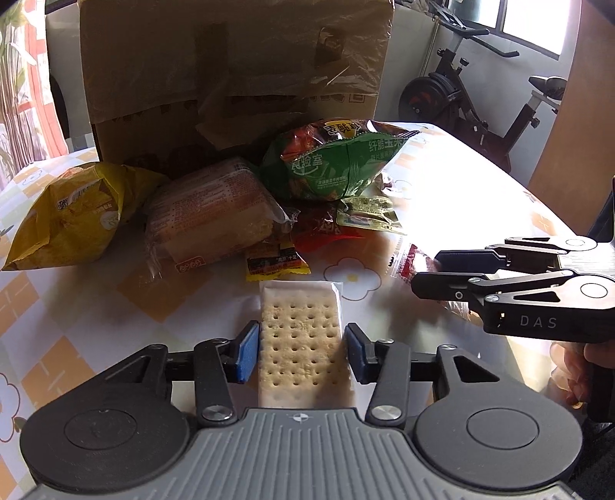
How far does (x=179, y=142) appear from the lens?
0.753 feet

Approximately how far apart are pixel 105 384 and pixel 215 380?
0.033 meters

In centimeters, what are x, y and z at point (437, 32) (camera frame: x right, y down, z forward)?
(92.0, -153.3, 130.7)

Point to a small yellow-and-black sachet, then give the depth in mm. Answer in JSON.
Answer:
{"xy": [277, 264], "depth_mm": 201}

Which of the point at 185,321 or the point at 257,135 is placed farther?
the point at 257,135

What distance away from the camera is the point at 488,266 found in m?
0.186

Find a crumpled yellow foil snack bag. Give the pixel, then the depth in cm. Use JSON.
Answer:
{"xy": [73, 215], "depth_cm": 13.4}

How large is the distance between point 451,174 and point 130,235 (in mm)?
414

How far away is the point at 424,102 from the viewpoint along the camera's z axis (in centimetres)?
140.5

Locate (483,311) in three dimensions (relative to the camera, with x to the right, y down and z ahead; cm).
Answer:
(9.6, 2.7, 12.8)

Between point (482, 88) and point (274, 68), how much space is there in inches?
70.13

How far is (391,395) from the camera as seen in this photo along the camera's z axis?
6.7 centimetres

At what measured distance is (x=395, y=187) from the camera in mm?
316

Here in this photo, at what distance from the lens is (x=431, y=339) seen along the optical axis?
6.94 inches

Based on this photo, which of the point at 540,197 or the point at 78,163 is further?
the point at 540,197

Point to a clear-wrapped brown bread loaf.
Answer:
[211,215]

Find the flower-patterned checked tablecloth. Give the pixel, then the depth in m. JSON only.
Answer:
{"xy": [77, 300], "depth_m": 0.168}

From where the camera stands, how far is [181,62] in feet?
0.587

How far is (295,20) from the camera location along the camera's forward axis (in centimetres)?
18.6

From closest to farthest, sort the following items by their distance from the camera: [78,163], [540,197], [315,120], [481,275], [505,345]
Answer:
[481,275] < [505,345] < [315,120] < [78,163] < [540,197]

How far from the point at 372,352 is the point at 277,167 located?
6.63 inches

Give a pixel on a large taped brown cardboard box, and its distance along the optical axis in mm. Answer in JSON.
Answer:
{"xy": [231, 69], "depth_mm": 200}

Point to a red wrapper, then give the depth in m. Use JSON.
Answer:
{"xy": [323, 231], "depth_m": 0.222}
